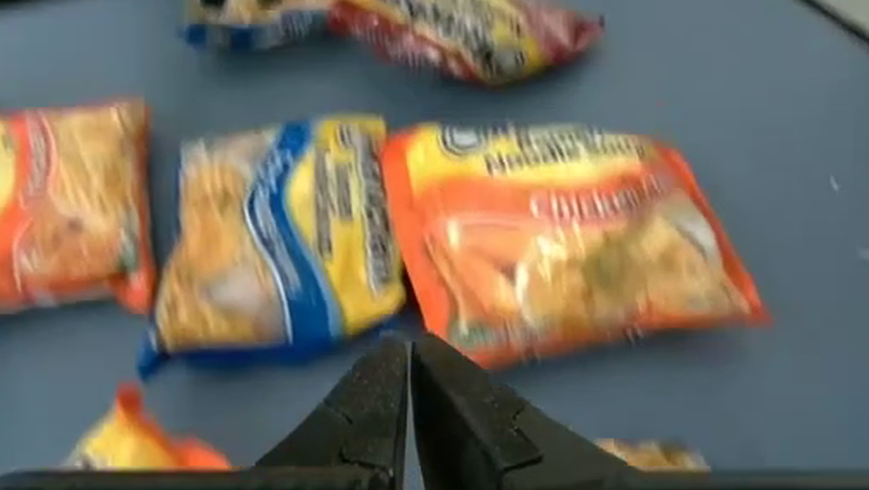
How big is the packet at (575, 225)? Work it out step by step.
Real span ≈ 12.8 cm
Opposite edges: (403, 256), (706, 203)
Span in the image = sqrt((706 - 403)^2 + (256 - 203)^2) = 308 px
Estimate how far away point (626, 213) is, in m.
0.217
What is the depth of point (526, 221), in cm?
21.6
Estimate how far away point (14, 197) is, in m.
0.259
